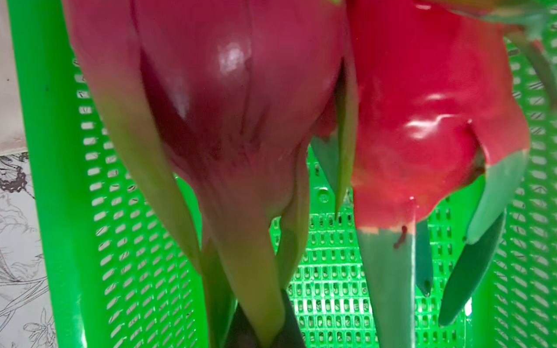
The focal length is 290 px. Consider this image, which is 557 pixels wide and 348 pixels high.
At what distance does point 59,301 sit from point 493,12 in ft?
0.69

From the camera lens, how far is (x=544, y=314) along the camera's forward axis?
0.568 ft

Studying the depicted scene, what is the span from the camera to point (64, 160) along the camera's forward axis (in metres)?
0.14

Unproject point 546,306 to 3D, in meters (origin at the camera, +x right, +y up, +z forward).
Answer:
(0.141, -0.064, 0.170)

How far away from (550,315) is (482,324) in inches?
2.16

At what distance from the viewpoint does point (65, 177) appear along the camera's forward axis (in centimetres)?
13.7

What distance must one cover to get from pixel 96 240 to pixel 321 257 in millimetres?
146

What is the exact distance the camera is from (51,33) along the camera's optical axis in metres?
0.13

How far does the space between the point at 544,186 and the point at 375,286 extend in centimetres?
10.0

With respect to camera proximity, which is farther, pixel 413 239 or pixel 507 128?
pixel 413 239

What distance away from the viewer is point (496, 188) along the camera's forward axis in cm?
11.8

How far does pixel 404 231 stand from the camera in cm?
13.2

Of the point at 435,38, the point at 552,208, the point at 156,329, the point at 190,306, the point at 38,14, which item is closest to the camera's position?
the point at 435,38

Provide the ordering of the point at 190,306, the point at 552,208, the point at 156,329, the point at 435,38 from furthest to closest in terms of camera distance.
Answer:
1. the point at 190,306
2. the point at 156,329
3. the point at 552,208
4. the point at 435,38

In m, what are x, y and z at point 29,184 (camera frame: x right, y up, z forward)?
(-0.211, -0.008, 0.242)

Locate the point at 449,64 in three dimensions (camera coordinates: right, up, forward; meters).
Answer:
(0.060, 0.037, 0.103)

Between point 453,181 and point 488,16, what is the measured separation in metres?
0.06

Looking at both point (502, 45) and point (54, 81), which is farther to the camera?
point (54, 81)

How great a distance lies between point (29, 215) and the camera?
0.813 feet

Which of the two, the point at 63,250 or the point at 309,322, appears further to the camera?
the point at 309,322

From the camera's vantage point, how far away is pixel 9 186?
24.5 cm

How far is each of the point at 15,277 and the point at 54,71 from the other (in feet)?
0.73

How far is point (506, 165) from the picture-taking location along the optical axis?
113 mm
